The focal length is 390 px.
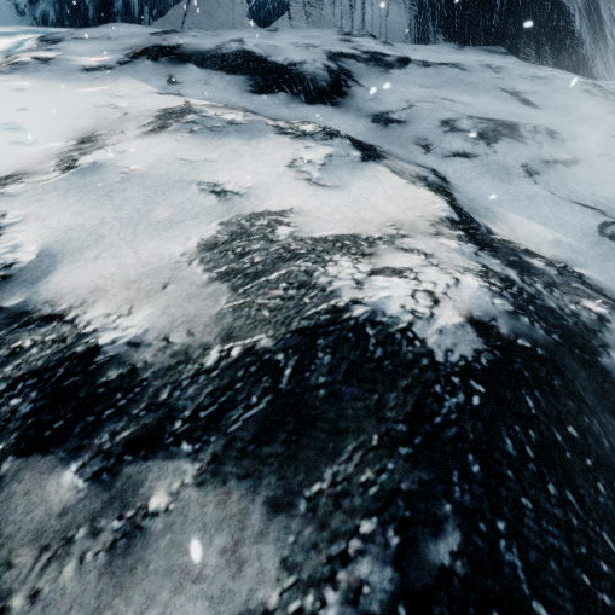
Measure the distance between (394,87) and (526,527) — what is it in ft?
31.2

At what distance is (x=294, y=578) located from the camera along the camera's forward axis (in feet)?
4.73

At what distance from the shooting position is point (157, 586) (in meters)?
1.50

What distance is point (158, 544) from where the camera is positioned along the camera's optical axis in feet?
5.21

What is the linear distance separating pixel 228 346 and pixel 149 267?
113 cm

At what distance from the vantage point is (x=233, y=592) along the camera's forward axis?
1.45m

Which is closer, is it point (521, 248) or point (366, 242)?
point (366, 242)

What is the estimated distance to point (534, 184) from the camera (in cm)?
518

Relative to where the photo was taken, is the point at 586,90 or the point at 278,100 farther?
the point at 586,90

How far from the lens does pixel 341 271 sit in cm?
235

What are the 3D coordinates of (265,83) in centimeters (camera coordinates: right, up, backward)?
(-79, 431, -743)

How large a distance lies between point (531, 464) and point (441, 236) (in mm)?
1784

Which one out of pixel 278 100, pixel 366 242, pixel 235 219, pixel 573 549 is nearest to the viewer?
pixel 573 549

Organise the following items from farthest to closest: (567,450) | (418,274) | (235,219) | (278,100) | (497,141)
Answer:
1. (278,100)
2. (497,141)
3. (235,219)
4. (418,274)
5. (567,450)

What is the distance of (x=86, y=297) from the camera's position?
8.60ft

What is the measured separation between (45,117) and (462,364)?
687 centimetres

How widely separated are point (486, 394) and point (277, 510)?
1044mm

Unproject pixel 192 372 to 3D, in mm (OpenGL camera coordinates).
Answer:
(-594, -340, -2079)

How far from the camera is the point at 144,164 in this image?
418 cm

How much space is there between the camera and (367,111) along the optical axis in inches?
280

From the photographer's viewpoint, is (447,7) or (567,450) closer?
(567,450)

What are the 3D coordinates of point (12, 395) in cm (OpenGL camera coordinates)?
(-159, -47, -222)

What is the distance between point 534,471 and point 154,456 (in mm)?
1686
